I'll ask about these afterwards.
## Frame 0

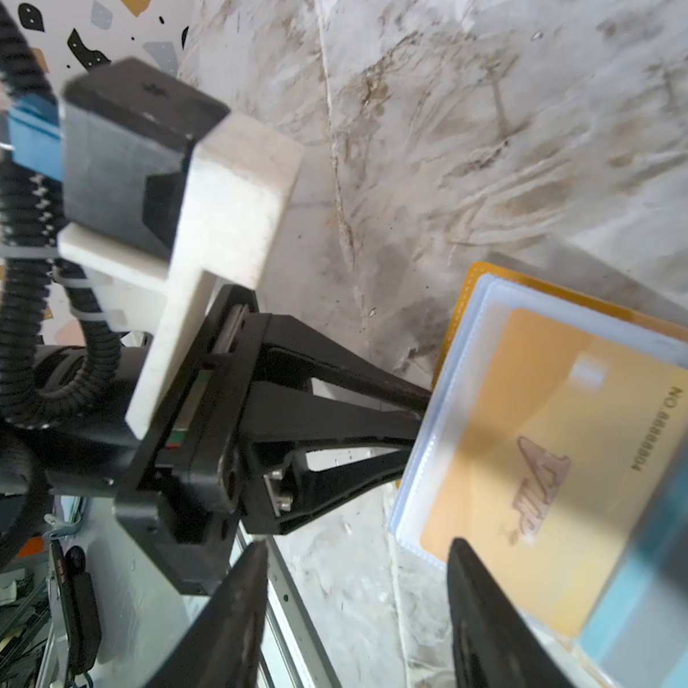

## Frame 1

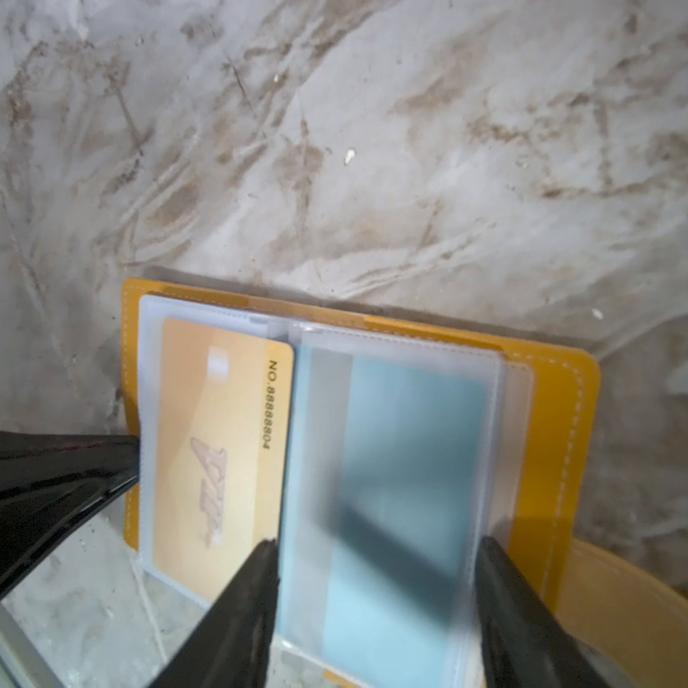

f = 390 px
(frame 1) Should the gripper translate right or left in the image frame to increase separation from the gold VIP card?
right
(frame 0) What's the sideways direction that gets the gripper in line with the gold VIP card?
right
